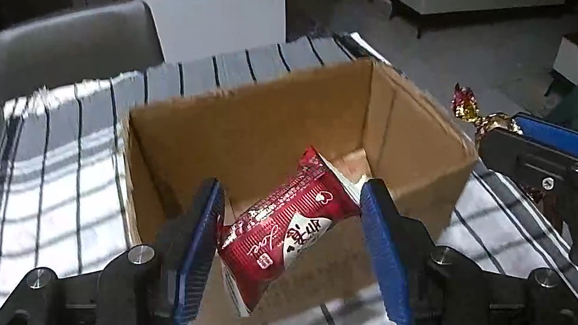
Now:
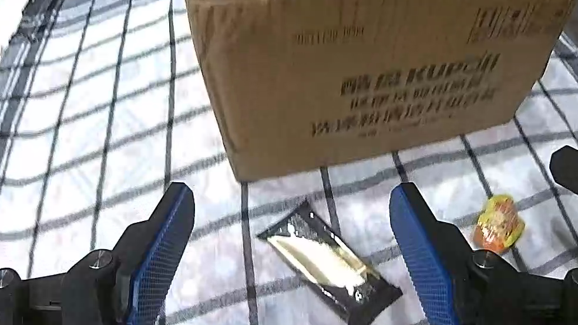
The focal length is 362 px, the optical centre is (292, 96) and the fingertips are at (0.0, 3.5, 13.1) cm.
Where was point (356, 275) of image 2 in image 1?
out of view
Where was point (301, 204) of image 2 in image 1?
out of view
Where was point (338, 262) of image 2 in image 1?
out of view
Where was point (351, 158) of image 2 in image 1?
[287, 313]
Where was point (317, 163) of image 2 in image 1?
[259, 321]
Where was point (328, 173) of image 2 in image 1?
out of view
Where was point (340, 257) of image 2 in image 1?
out of view
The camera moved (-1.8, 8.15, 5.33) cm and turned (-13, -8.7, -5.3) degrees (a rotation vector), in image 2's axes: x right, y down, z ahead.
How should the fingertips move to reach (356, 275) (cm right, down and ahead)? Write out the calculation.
Match in image 1: out of view, so can't triangulate
Depth by eye ≈ 19.3 cm
Right of the camera ≈ 3.8 cm
Down from the camera ≈ 10.6 cm
From the fingertips = (right, down, depth) - fingertips = (3.8, 10.6, 19.3) - (0.0, 3.5, 13.1) = (3.8, 7.1, 6.2) cm
Between the fingers? no
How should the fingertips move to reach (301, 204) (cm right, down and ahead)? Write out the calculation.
Match in image 1: out of view, so can't triangulate
Depth by eye ≈ 23.2 cm
Right of the camera ≈ 0.6 cm
Down from the camera ≈ 7.2 cm
From the fingertips = (right, down, depth) - fingertips = (0.6, 7.2, 23.2) - (0.0, 3.5, 13.1) = (0.6, 3.7, 10.1) cm
Between the fingers? no
